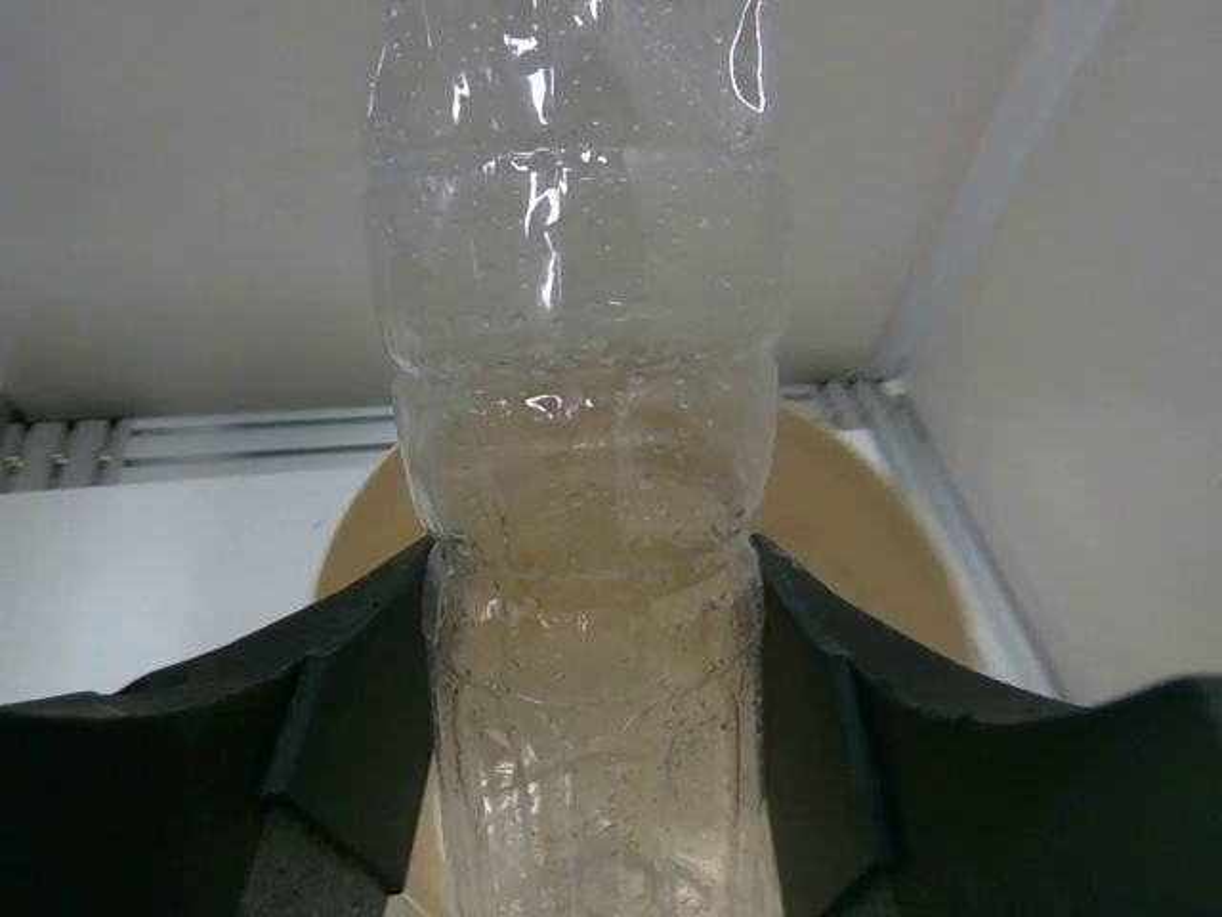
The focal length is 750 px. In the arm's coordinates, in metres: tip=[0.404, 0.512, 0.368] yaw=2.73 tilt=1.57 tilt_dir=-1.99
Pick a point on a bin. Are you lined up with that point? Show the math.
Bin: pixel (898, 553)
Going straight down, the gripper lands at: (598, 549)
Error right in the picture ≈ 0.134 m
Error up in the picture ≈ 0.083 m
Picture right, in the arm's axes = (cos(yaw), sin(yaw)) = (cos(2.73), sin(2.73)) = (-0.916, 0.400)
Picture up, in the arm's axes = (-sin(yaw), cos(yaw)) = (-0.400, -0.916)
Move = error right · picture right + error up · picture up = 0.134 · (-0.916, 0.400) + 0.083 · (-0.400, -0.916) = (-0.156, -0.022) m
Target = tip + move = (0.404, 0.512) + (-0.156, -0.022) = (0.248, 0.490) m
Distance to move = √((-0.156)² + (-0.022)²) = 0.158 m
Lined up (within 0.02 m)? 0.158 ≥ 0.02, so no
